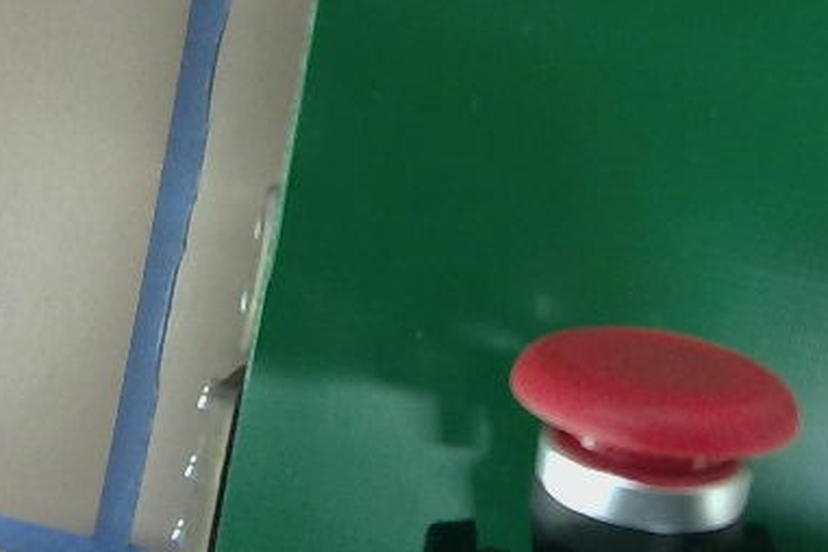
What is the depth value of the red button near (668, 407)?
The depth of the red button near (668, 407) is 5.3 inches.
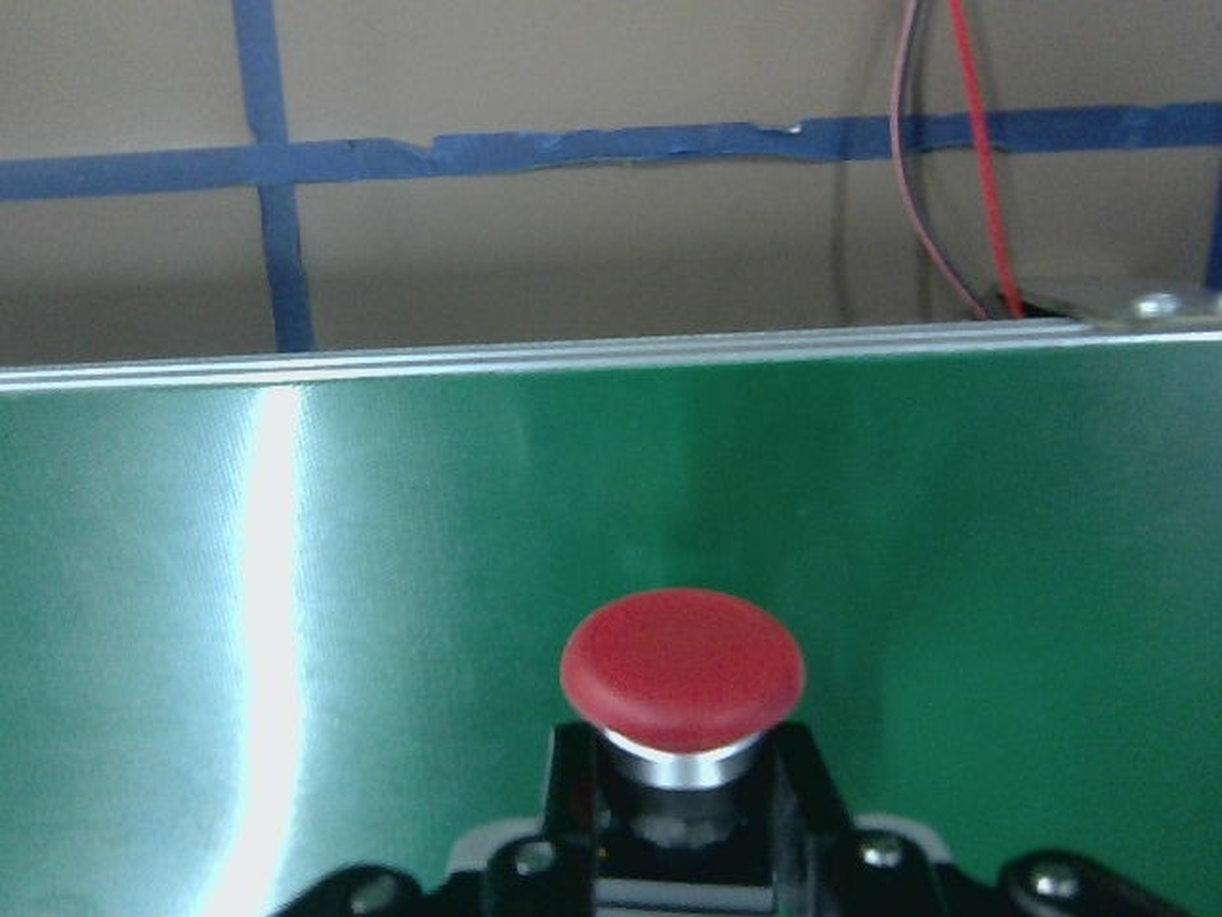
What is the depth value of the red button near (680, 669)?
The depth of the red button near (680, 669) is 5.7 inches.
